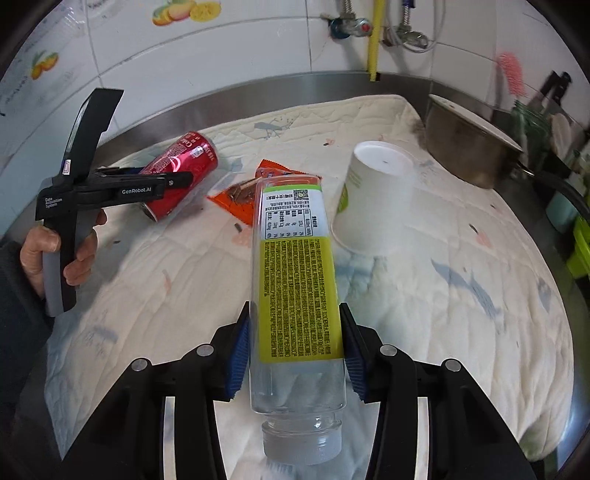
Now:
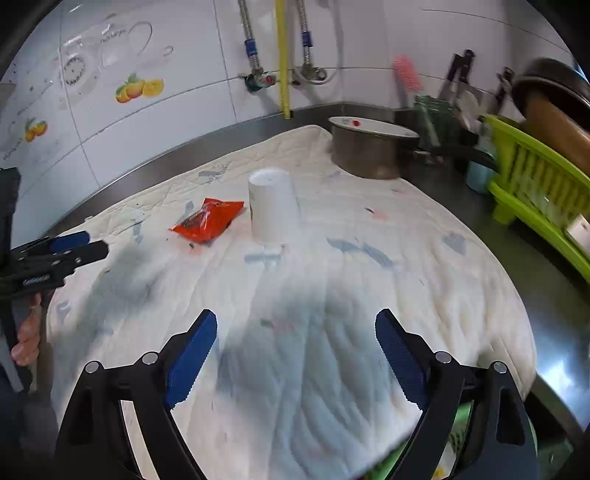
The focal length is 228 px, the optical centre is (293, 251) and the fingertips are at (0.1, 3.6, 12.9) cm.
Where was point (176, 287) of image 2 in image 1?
[212, 294]
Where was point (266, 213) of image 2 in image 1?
[368, 207]
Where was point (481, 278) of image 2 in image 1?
[556, 345]
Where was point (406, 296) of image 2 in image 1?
[502, 360]
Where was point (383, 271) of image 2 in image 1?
[487, 322]
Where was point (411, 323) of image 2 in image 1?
[500, 396]
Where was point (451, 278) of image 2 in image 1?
[541, 344]
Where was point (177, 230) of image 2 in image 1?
[220, 200]
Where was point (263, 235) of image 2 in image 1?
[356, 238]
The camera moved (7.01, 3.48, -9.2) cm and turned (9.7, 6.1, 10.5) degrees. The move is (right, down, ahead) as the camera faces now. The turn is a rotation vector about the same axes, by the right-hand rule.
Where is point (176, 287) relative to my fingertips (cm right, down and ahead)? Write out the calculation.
In image 1: (212, 294)
Lens distortion: large, but it mostly cancels out here
Without the rotation = (212, 294) rotated by (-9.7, -6.1, -10.5) degrees = (192, 357)
Parallax in y = 357 − 287 = 70 px
Pixels from centre = 357 − 251 = 106 px
Depth = (focal length × move down − pixels from centre × move ahead) / parallax = (228 × 3.48 − 106 × (-9.2)) / 70 = (793.44 − (-975.2)) / 70 = 1768.64 / 70 = 25.3 cm
Right of the camera ≈ -14.6 cm
Down from the camera ≈ 4.5 cm
Offset = (right, down, depth) − fingertips = (-14.6, 4.5, 25.3) − (0.1, 3.6, 12.9) = (-14.7, 0.9, 12.4) cm
Between the fingers? no
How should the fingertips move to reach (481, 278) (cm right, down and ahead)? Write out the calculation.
In image 1: (556, 345)
Lens distortion: too large to triangulate
Depth by eye ≈ 20.3 cm
Right of the camera ≈ 22.5 cm
Down from the camera ≈ 3.3 cm
Offset = (right, down, depth) − fingertips = (22.5, 3.3, 20.3) − (0.1, 3.6, 12.9) = (22.4, -0.3, 7.4) cm
Between the fingers? no
